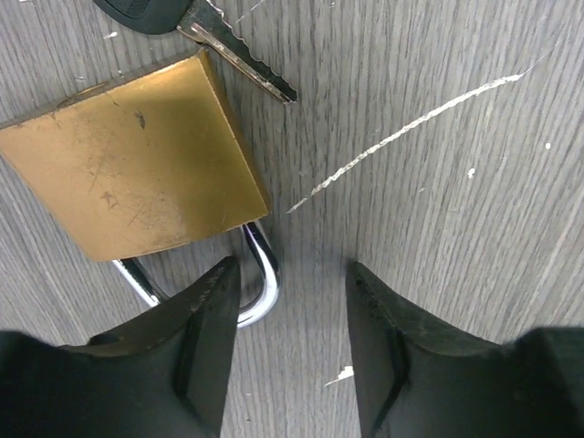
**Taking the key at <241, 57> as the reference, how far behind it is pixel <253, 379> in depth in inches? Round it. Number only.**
3

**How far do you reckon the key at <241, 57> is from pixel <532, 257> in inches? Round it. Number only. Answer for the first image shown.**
5

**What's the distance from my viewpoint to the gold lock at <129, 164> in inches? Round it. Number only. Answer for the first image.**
4

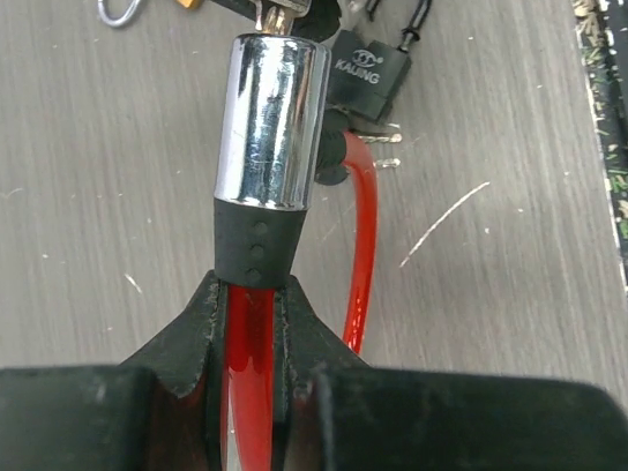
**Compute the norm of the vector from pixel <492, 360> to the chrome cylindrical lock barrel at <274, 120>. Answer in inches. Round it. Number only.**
11

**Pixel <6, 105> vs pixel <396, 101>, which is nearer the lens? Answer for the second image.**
pixel <396, 101>

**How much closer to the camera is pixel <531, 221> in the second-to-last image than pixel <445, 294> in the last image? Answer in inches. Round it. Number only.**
8

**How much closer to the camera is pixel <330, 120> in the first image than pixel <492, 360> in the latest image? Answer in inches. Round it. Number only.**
9

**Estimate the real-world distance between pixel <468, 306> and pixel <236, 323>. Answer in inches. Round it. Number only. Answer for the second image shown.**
10

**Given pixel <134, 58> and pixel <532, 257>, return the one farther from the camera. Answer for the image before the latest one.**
pixel <532, 257>

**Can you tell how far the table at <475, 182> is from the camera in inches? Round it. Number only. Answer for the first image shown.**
5

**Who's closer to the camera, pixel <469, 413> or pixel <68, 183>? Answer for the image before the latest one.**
pixel <469, 413>

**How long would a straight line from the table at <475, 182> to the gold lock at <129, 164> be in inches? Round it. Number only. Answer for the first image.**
4

